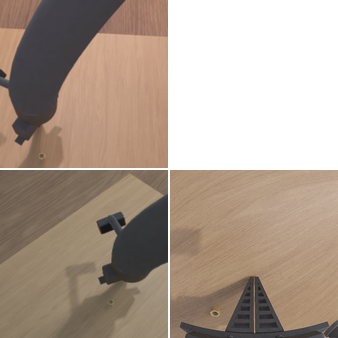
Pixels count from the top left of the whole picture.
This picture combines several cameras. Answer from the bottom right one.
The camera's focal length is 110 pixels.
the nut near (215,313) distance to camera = 13.0 centimetres
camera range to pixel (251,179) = 9.4 centimetres
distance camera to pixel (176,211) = 8.7 centimetres
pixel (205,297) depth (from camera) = 12.3 centimetres
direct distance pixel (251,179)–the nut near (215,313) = 17.7 centimetres
